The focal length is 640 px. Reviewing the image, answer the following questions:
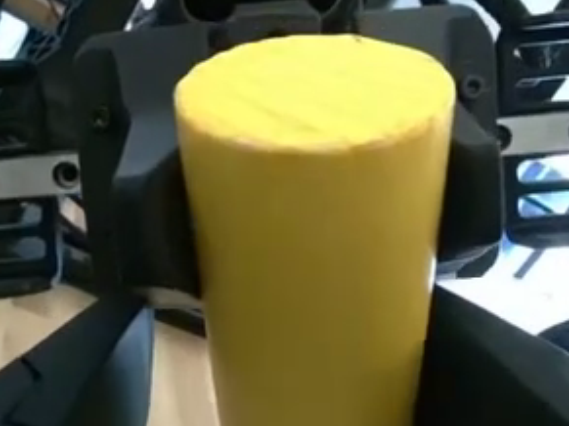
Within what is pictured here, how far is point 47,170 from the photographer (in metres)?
0.147

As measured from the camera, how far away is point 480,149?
0.243 ft

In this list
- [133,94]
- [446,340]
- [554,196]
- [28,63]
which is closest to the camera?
[446,340]

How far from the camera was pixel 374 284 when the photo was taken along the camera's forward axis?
2.80 inches

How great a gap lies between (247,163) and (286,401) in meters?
0.033

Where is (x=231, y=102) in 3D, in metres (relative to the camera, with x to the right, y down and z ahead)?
(-0.006, -0.012, 0.067)

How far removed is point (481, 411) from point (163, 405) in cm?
43.1

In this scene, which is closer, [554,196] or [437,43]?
[437,43]

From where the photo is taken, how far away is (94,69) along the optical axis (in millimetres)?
129

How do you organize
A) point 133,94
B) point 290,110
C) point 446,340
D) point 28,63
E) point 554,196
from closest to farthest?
point 290,110 < point 446,340 < point 133,94 < point 28,63 < point 554,196

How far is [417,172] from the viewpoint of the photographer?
0.066 m

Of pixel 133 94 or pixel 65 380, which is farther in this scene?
pixel 133 94

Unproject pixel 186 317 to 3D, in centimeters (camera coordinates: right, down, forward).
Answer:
(-9.3, 9.8, 59.2)

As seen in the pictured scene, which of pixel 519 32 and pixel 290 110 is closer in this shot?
pixel 290 110

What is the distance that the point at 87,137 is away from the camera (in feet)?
0.431

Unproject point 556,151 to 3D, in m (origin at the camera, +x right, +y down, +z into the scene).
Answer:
(0.066, -0.015, 0.164)

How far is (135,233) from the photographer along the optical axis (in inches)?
2.76

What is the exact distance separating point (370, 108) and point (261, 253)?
0.062 feet

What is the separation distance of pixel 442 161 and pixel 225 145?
0.024 meters

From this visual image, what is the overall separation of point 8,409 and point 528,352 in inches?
2.34

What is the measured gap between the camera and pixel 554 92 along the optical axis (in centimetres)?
16.6

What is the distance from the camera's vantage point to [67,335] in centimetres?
8.0
